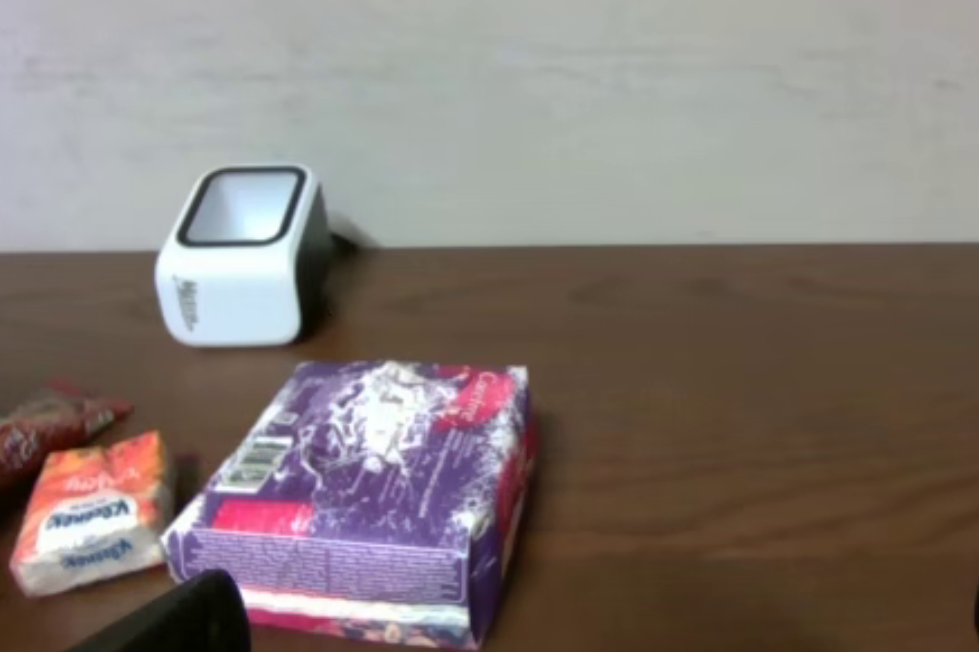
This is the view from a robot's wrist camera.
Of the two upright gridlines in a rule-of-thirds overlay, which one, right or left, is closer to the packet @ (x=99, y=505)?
left
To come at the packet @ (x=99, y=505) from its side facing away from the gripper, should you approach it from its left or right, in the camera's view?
left
